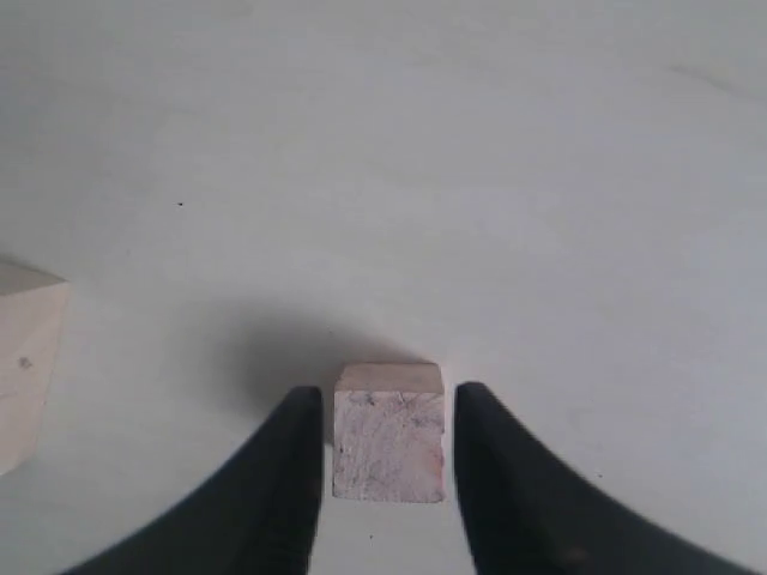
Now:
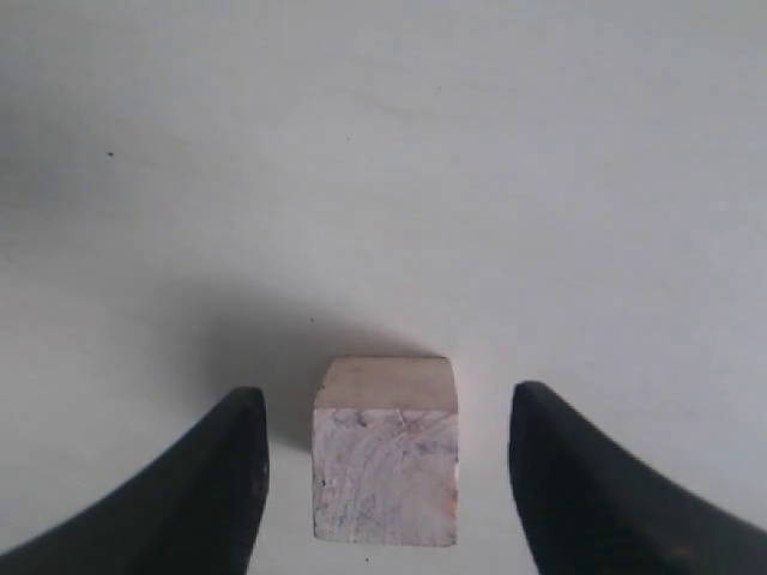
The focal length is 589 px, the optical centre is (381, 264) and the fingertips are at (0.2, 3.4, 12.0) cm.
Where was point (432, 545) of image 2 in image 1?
[424, 501]
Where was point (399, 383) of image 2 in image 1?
[399, 377]
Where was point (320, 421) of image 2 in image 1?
[340, 400]
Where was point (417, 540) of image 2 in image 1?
[413, 498]
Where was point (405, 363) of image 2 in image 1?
[403, 366]
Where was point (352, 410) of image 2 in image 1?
[364, 392]
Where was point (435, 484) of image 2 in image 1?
[426, 451]
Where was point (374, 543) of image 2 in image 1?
[379, 500]
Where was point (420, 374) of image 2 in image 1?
[414, 372]
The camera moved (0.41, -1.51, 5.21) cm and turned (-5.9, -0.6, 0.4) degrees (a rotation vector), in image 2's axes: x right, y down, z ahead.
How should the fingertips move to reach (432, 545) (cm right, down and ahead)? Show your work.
Same point in image 1: (424, 501)
Lens distortion: small
Corrected for the turn = (424, 501) rotated by (5.9, 0.6, -0.4) degrees = (430, 433)
Parallax in y = 433 − 545 = -112 px
Pixels from centre = 433 − 264 = 169 px
Depth = (focal length × move down − pixels from centre × move ahead) / parallax = (589 × (-1.51) − 169 × 5.21) / (-112) = (-889.39 − 880.49) / (-112) = -1769.88 / (-112) = 15.8 cm
Right of the camera = (x − centre x) × depth / focal length = (432 − 381) × 15.8 / 589 = 1.4 cm
Down from the camera = (y − centre y) × depth / focal length = (545 − 264) × 15.8 / 589 = 7.5 cm
From the fingertips = (right, down, depth) − fingertips = (1.4, 7.5, 15.8) − (0.2, 3.4, 12.0) = (1.2, 4.1, 3.8) cm
Between the fingers? no
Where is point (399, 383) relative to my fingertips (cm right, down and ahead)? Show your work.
Same point in image 1: (399, 377)
Lens distortion: small
Corrected for the turn = (399, 377) rotated by (5.9, 0.6, -0.4) degrees = (405, 315)
Parallax in y = 315 − 383 = -68 px
Pixels from centre = 315 − 264 = 51 px
Depth = (focal length × move down − pixels from centre × move ahead) / parallax = (589 × (-1.51) − 51 × 5.21) / (-68) = (-889.39 − 265.71) / (-68) = -1155.1 / (-68) = 17.0 cm
Right of the camera = (x − centre x) × depth / focal length = (399 − 381) × 17.0 / 589 = 0.5 cm
Down from the camera = (y − centre y) × depth / focal length = (383 − 264) × 17.0 / 589 = 3.4 cm
From the fingertips = (right, down, depth) − fingertips = (0.5, 3.4, 17.0) − (0.2, 3.4, 12.0) = (0.3, 0.0, 5.0) cm
Between the fingers? no
